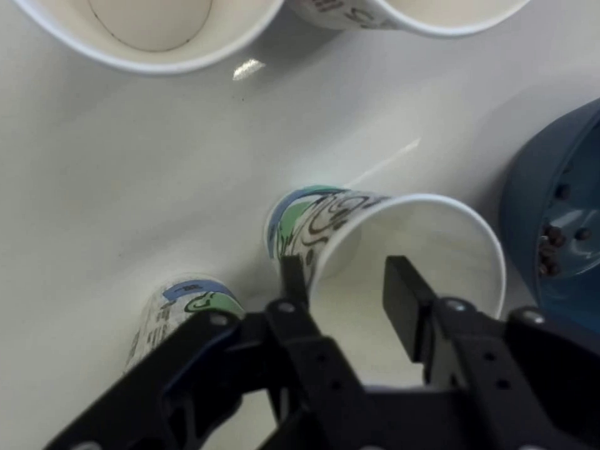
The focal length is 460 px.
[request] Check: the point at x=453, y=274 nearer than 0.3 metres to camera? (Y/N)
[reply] Y
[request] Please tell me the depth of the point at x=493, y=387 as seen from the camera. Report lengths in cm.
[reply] Roughly 9.0 centimetres from the viewpoint.
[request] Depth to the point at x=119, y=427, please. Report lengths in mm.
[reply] About 82 millimetres.
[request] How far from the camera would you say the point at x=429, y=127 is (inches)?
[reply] That's 11.5 inches.
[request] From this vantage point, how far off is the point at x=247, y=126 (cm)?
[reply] Close to 25.7 centimetres.
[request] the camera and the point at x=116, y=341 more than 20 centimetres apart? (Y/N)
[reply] Y
